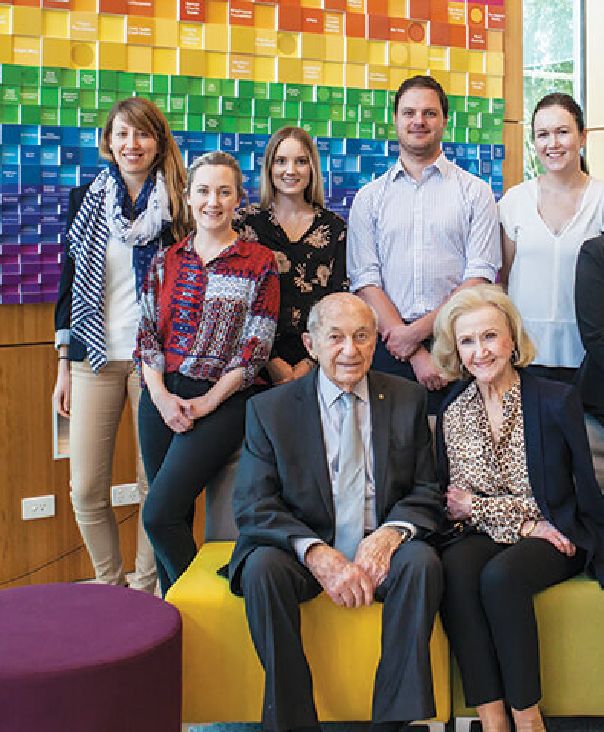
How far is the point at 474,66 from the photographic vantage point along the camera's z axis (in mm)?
4797

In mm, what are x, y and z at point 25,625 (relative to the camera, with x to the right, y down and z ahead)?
(-663, 623, 2442)

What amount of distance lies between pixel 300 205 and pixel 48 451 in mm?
1479

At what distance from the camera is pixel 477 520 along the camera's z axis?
286cm

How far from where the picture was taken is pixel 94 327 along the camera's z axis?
347 cm

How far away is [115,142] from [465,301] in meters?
1.36

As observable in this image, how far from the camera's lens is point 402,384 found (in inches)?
115

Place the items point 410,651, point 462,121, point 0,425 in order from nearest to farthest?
1. point 410,651
2. point 0,425
3. point 462,121

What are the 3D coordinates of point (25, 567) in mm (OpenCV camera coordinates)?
(-1113, 812, 4094)

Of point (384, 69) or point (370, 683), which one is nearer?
point (370, 683)

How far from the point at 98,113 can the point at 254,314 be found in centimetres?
136

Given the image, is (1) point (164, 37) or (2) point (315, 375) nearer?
(2) point (315, 375)

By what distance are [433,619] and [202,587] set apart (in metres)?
0.63

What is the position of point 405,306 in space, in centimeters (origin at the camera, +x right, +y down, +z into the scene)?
(39, -22, 369)

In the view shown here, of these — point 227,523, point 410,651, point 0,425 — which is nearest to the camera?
point 410,651

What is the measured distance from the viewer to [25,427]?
4.04 m

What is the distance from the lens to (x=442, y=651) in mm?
2664

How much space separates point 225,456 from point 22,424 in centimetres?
118

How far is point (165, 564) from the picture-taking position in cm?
328

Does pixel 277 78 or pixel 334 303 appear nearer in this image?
pixel 334 303

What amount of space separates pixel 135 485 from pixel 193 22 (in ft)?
6.51

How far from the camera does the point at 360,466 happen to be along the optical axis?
284cm

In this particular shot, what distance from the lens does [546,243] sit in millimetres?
3585
